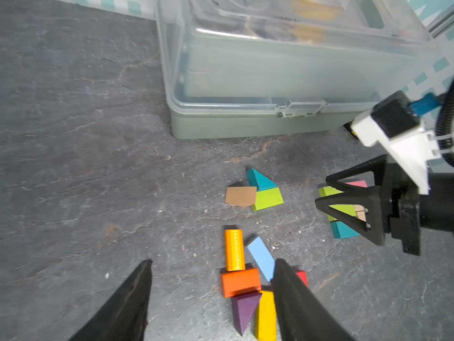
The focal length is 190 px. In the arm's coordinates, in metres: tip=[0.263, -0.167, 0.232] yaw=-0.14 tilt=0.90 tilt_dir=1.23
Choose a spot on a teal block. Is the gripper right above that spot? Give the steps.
Teal block: pixel (259, 181)
Spot straight below the gripper: (176, 261)
Error right in the picture ≈ 0.138 m
Error up in the picture ≈ 0.122 m
Picture right, in the arm's axes = (cos(yaw), sin(yaw)) = (cos(-0.14), sin(-0.14)) = (0.990, -0.140)
Picture up, in the arm's axes = (-sin(yaw), cos(yaw)) = (0.140, 0.990)
Move = error right × picture right + error up × picture up = 0.138 × (0.990, -0.140) + 0.122 × (0.140, 0.990) = (0.154, 0.101) m
Target = tip + move = (0.263, -0.167) + (0.154, 0.101) = (0.417, -0.066) m
Distance to move = √(0.154² + 0.101²) = 0.184 m
Lined up (within 0.02 m)? 0.184 ≥ 0.02, so no
